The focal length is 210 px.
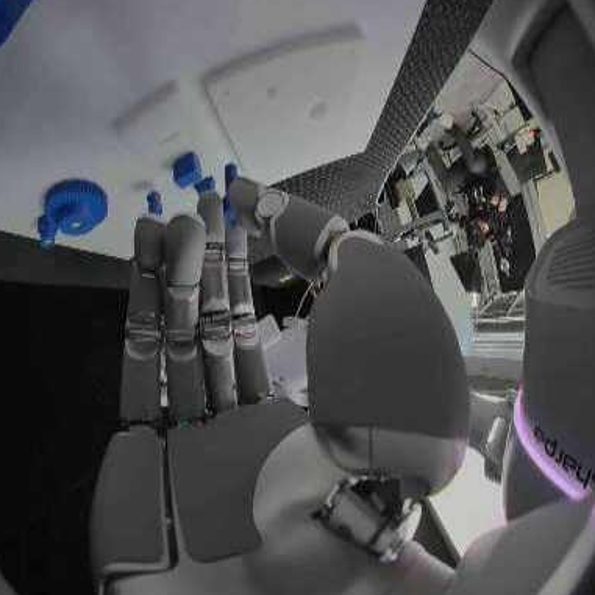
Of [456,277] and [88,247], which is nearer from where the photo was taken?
[88,247]

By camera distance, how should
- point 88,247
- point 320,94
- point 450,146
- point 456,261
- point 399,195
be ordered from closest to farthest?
point 320,94, point 88,247, point 399,195, point 450,146, point 456,261

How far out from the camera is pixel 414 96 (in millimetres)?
172

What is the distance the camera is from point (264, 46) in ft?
0.287

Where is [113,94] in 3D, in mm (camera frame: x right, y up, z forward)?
(-104, 93, 66)

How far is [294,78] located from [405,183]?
1334mm

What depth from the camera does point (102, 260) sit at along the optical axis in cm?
22.8

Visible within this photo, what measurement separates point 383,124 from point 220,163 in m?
0.194

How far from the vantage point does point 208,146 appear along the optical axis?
145mm

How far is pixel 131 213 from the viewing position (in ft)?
0.572

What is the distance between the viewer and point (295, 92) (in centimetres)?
12.7

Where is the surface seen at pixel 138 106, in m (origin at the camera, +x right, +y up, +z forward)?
(-0.098, 0.095, 0.084)

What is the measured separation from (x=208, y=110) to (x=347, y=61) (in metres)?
0.106

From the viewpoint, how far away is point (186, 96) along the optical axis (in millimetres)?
96

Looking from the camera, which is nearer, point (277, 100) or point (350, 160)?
point (277, 100)

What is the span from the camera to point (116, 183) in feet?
0.415

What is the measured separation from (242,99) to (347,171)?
0.222 metres
